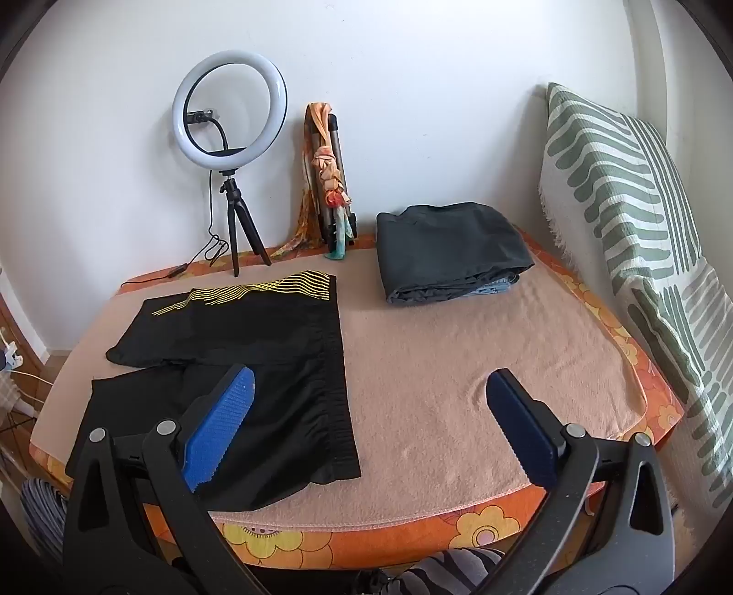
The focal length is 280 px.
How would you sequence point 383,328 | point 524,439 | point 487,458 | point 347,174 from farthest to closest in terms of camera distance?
point 347,174, point 383,328, point 487,458, point 524,439

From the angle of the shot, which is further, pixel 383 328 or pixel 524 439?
pixel 383 328

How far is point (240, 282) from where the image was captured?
21.95 inches

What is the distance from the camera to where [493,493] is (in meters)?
0.208

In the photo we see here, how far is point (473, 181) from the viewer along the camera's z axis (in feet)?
2.072

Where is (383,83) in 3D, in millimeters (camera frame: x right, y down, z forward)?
(37, -456, 480)

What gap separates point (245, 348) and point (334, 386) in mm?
146

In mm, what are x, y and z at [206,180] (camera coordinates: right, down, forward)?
(-381, -275, 559)

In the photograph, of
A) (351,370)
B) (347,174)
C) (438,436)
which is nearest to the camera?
(438,436)

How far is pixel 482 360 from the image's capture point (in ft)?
1.150

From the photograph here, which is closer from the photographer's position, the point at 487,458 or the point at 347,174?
the point at 487,458

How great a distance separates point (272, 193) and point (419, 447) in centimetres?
58.9

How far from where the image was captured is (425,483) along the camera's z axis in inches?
9.08

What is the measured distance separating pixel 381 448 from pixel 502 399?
0.216m

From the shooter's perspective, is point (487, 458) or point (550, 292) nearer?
point (487, 458)

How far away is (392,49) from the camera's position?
0.430 meters

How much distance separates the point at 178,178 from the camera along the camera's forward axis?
0.540 metres

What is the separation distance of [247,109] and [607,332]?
2.682ft

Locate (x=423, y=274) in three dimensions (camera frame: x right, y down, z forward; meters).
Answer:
(0.084, -0.035, 0.418)

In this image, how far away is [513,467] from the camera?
0.741 ft

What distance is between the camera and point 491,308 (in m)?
0.430

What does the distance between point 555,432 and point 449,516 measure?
0.707ft

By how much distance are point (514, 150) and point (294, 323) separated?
657 mm
